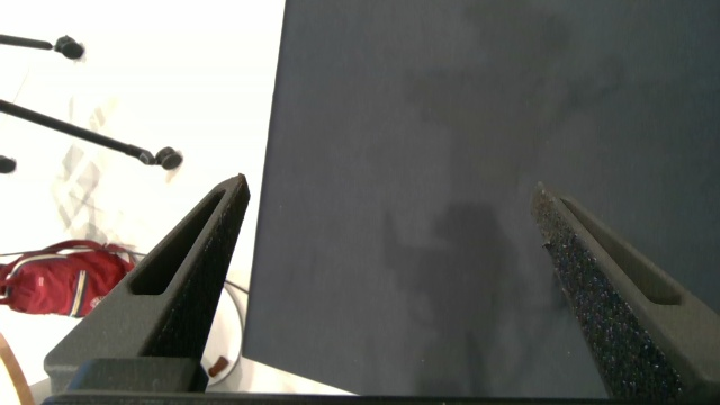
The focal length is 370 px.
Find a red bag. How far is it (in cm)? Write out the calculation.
Position in the image: (53, 282)
Edges: (67, 241), (67, 315)
Size in pixels = 315 - 241 = 74 px
Real size ≈ 30.3 cm
Depth = focal length * real size / size in pixels = 370 * 30.3 / 74 = 151.5 cm
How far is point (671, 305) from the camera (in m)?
0.079
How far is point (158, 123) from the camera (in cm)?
143.9
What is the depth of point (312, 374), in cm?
43.0
